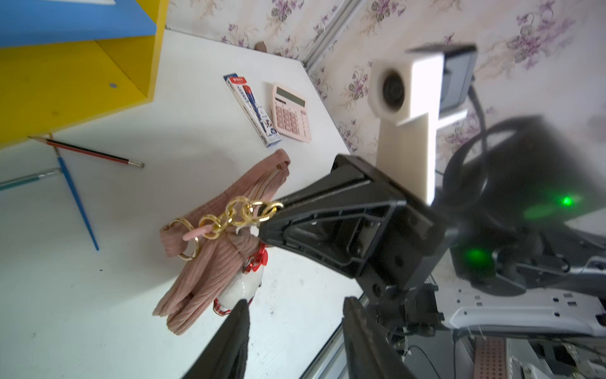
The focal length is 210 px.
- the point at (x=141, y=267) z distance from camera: 28.5 cm
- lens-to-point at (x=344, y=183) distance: 14.5 cm
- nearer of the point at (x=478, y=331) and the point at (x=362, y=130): The point at (x=478, y=331)
